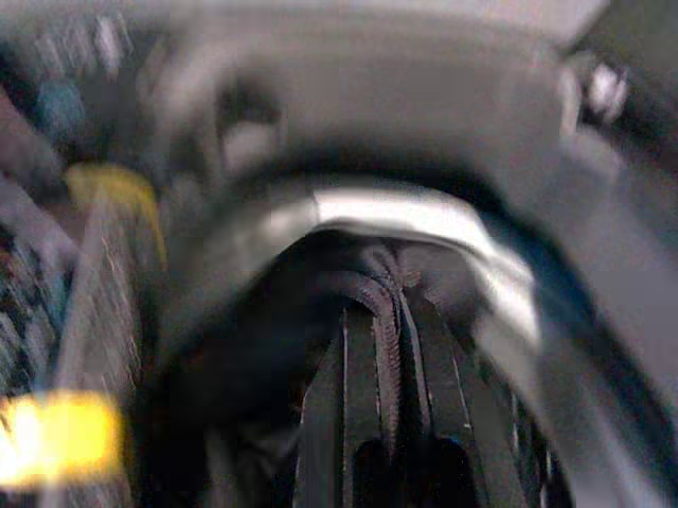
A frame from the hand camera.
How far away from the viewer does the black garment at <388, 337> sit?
The depth of the black garment at <388, 337> is 8.4 centimetres.

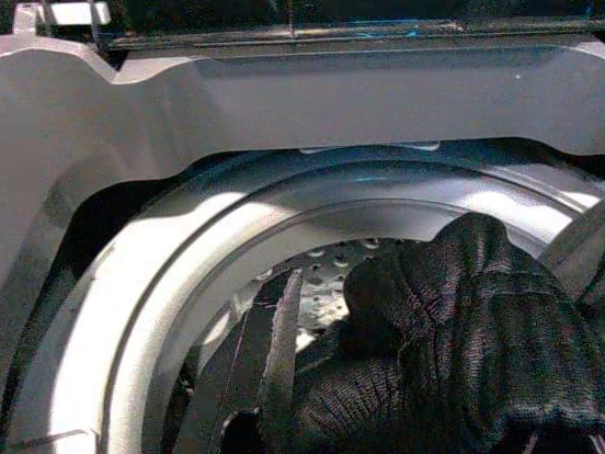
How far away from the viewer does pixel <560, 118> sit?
The depth of pixel <560, 118> is 30.0 centimetres.

